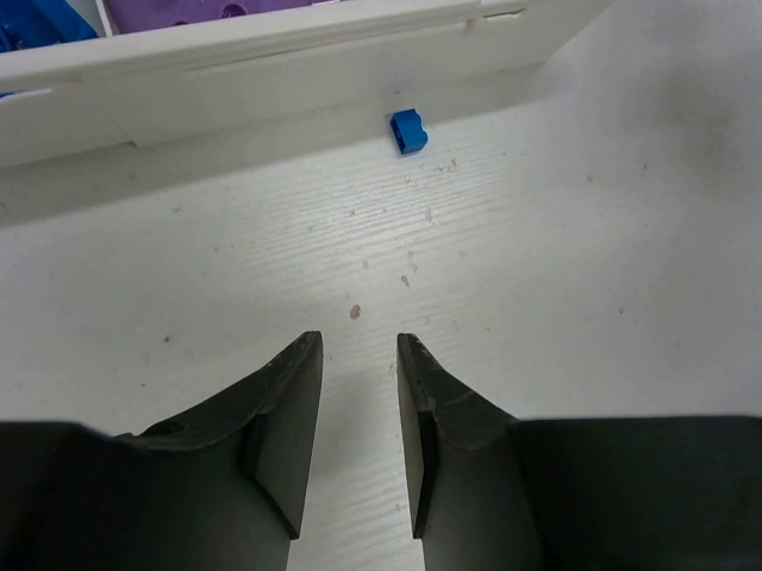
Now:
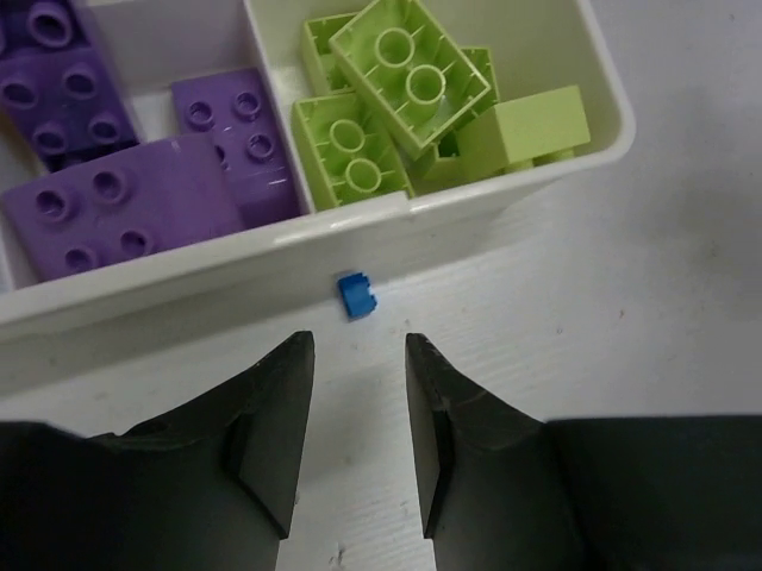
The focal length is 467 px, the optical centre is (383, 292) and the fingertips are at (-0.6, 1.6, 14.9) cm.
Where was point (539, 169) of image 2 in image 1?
out of view
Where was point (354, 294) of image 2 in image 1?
[407, 129]
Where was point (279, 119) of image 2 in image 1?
out of view
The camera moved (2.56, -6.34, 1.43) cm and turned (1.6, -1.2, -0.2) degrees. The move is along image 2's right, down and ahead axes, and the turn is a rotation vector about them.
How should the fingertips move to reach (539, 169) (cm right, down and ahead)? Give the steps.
In image 1: out of view, so can't triangulate
Depth ≈ 14.2 cm
Right of the camera = (x − centre x) × depth / focal length = (539 − 383) × 14.2 / 467 = 4.7 cm
Down from the camera = (y − centre y) × depth / focal length = (169 − 292) × 14.2 / 467 = -3.7 cm
Offset = (right, down, depth) − fingertips = (4.7, -3.7, 14.2) − (-0.6, 1.6, 14.9) = (5.3, -5.3, -0.7) cm
Between the fingers? no
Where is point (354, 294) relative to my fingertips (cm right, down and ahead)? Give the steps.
In image 1: (407, 129)
Lens distortion: small
Without the rotation = (407, 129) rotated by (-1.6, 1.2, 0.2) degrees = (417, 143)
Disparity in y = 143 − 294 = -151 px
Pixels from centre = 143 − 292 = -149 px
Depth = (focal length × move down − pixels from centre × move ahead) / disparity = (467 × (-6.34) − (-149) × 1.43) / (-151) = (-2960.78 − (-213.07)) / (-151) = -2747.71 / (-151) = 18.2 cm
Right of the camera = (x − centre x) × depth / focal length = (354 − 383) × 18.2 / 467 = -1.1 cm
Down from the camera = (y − centre y) × depth / focal length = (294 − 292) × 18.2 / 467 = 0.1 cm
Offset = (right, down, depth) − fingertips = (-1.1, 0.1, 18.2) − (-0.6, 1.6, 14.9) = (-0.5, -1.5, 3.3) cm
Between the fingers? no
